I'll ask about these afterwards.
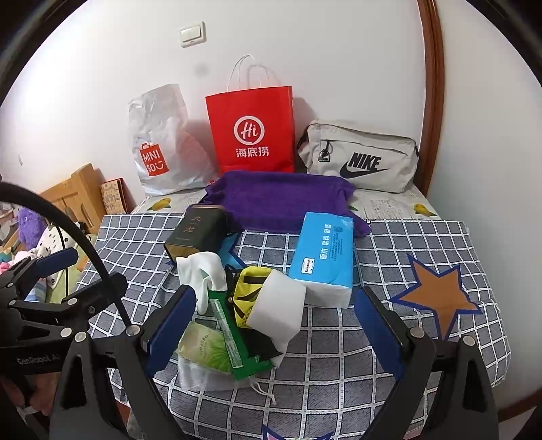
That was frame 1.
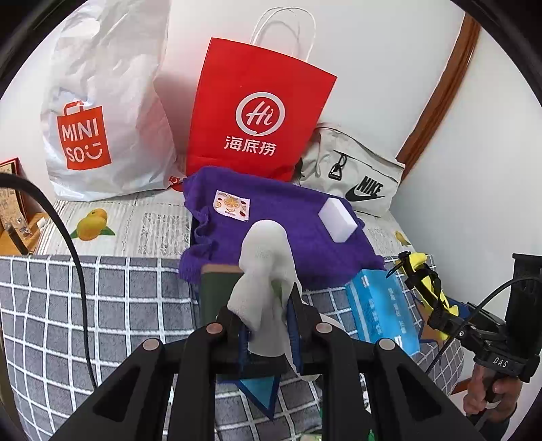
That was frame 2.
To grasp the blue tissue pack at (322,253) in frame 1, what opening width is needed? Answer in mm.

Around 84mm.

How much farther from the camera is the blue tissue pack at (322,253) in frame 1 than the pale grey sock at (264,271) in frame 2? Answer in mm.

191mm.

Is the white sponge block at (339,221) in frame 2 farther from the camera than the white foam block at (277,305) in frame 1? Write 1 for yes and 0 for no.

1

